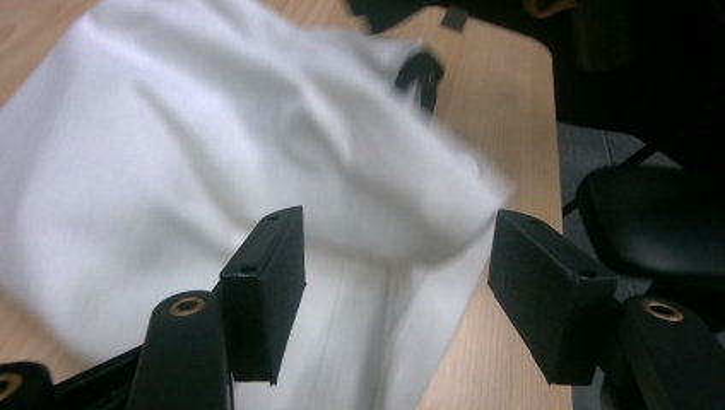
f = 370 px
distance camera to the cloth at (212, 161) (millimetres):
182
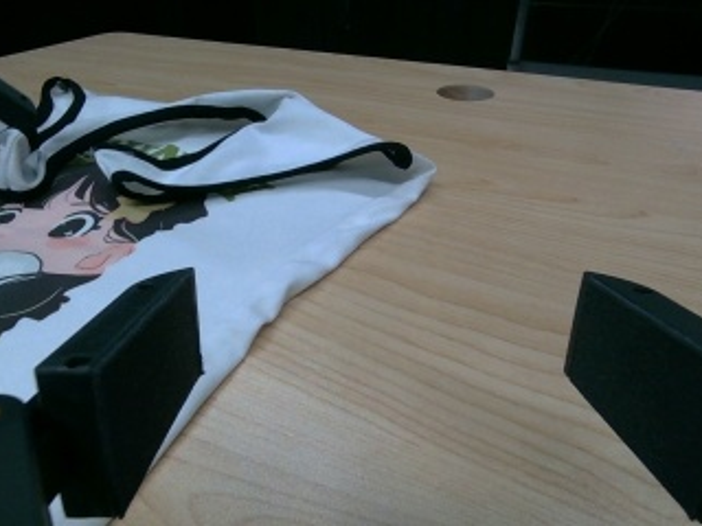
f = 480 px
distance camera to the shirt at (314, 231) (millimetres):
232
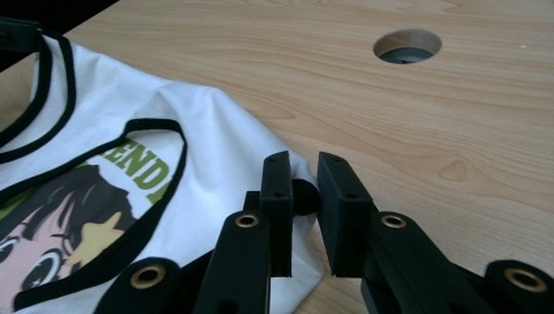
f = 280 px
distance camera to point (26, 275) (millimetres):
172
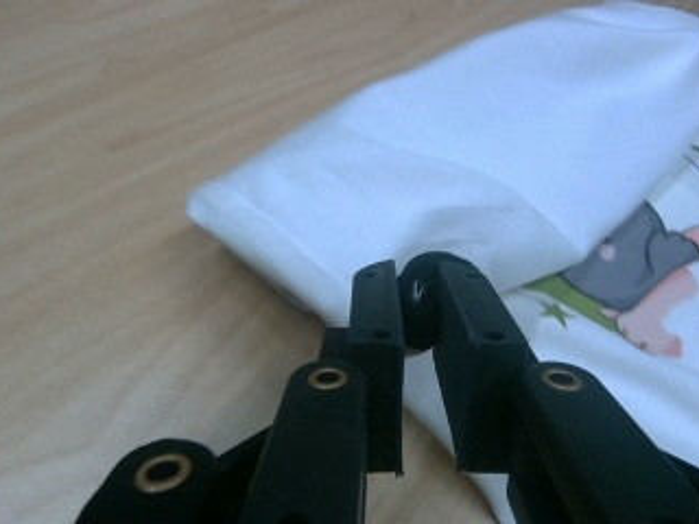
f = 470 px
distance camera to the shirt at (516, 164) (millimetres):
180
